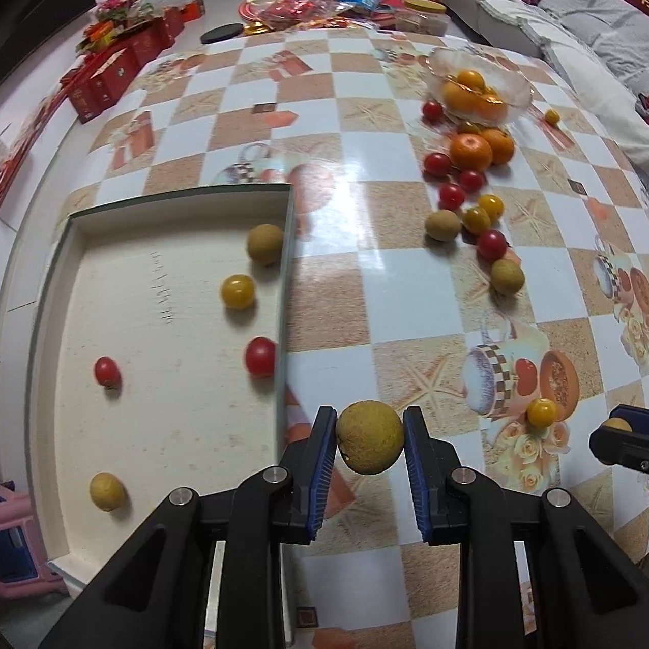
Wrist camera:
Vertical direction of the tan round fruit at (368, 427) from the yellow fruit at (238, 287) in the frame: down
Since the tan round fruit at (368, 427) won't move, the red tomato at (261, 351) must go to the right in the image to meet it.
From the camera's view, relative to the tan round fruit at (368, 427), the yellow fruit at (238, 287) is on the left.
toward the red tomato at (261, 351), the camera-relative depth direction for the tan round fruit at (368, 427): farther
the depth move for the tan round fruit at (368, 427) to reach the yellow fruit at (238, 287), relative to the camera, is farther
